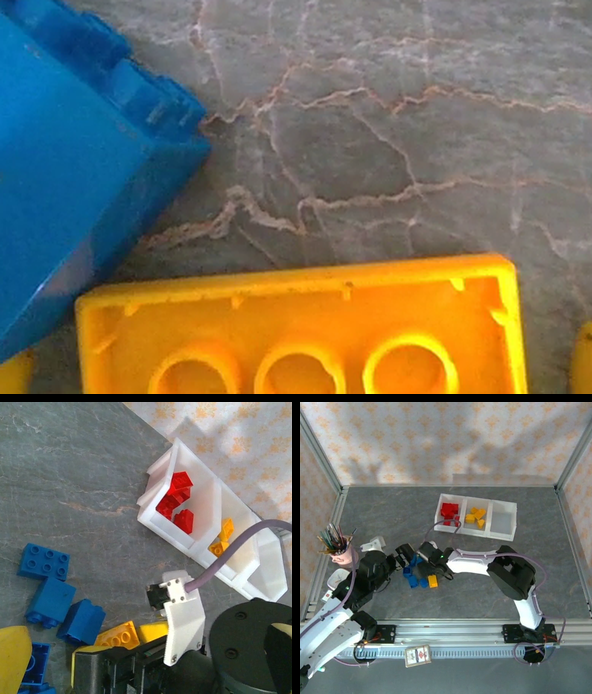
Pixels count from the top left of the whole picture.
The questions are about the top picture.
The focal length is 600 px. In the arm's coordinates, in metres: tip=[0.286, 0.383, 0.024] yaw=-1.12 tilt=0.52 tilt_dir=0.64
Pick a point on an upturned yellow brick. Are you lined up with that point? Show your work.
Upturned yellow brick: pixel (301, 392)
Where the gripper would land: (303, 351)
Error right in the image: about 0.001 m
Error up in the image: about -0.005 m
Image right, in the arm's axes = (cos(yaw), sin(yaw)) = (cos(-1.12), sin(-1.12)) = (0.436, -0.900)
Image up, in the arm's axes = (-sin(yaw), cos(yaw)) = (0.900, 0.436)
Move = error right * image right + error up * image up = 0.001 * (0.436, -0.900) + (-0.005) * (0.900, 0.436) = (-0.004, -0.003) m
Goal = tip + move = (0.286, 0.383) + (-0.004, -0.003) = (0.282, 0.380) m
Distance to move = sqrt((-0.004)^2 + (-0.003)^2) = 0.005 m
Lined up (within 0.02 m)? 0.005 < 0.02, so yes
